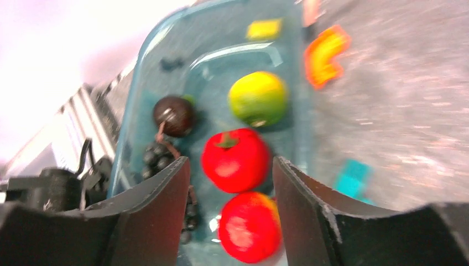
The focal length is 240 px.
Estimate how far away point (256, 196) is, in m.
0.259
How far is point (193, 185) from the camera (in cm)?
35.7
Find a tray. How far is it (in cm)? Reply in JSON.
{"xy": [199, 36], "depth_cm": 39.4}
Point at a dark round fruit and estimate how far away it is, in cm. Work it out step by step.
Position in the image: (173, 110)
Edge pixels: (153, 116), (195, 116)
Apparent size = 195 − 153 = 42 px
Actual size ≈ 6.0 cm
Depth = focal length × actual size / apparent size = 240 × 6.0 / 42 = 34.3 cm
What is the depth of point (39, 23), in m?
0.426
